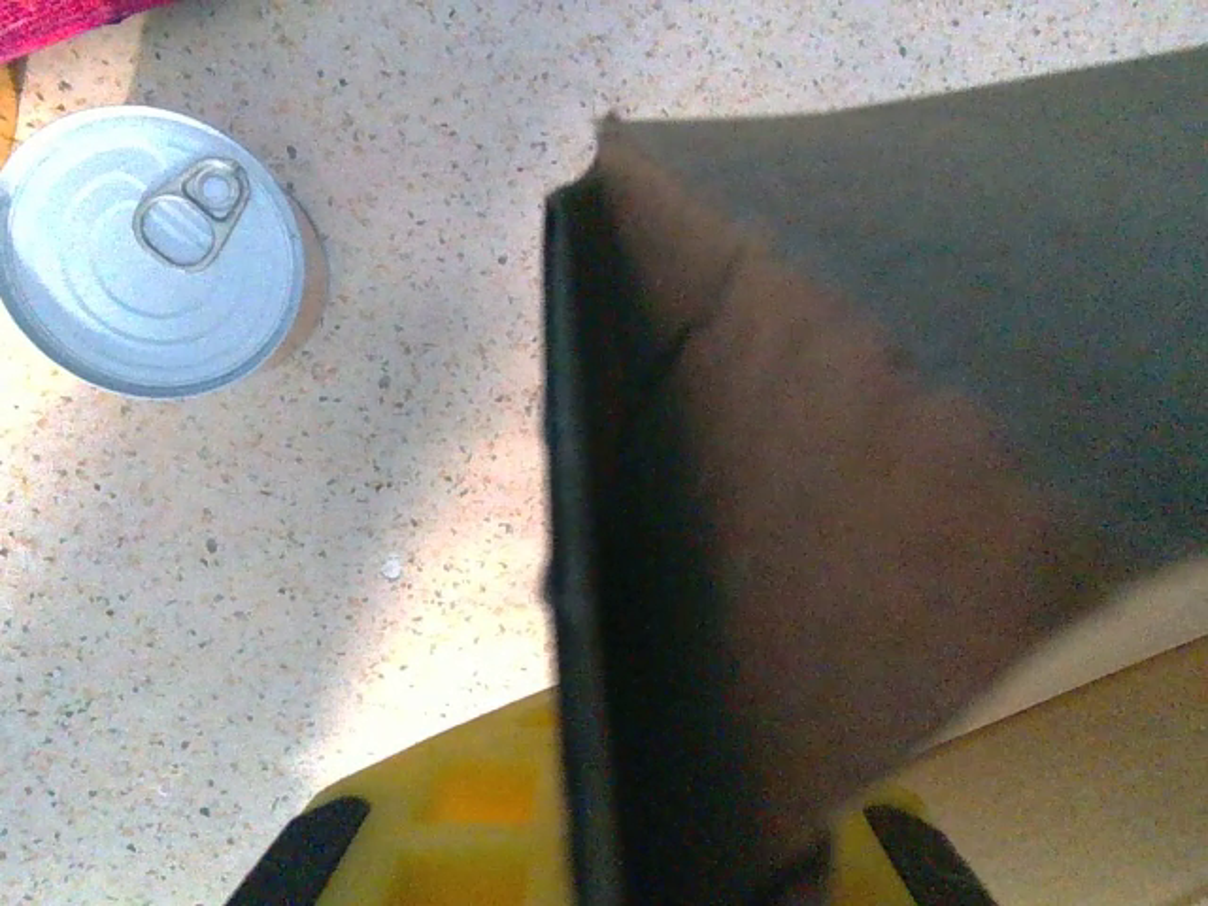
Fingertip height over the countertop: 0.199 metres
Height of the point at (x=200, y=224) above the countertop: 0.061 metres
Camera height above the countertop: 0.282 metres
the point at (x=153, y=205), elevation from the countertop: 0.061 metres
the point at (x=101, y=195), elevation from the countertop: 0.061 metres
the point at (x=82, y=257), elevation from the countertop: 0.061 metres
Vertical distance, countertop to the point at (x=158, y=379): 0.060 metres
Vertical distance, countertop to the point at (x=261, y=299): 0.060 metres
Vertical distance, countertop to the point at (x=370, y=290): 0.000 metres
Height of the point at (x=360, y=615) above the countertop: 0.000 metres
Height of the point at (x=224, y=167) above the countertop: 0.061 metres
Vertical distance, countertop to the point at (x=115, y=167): 0.062 metres
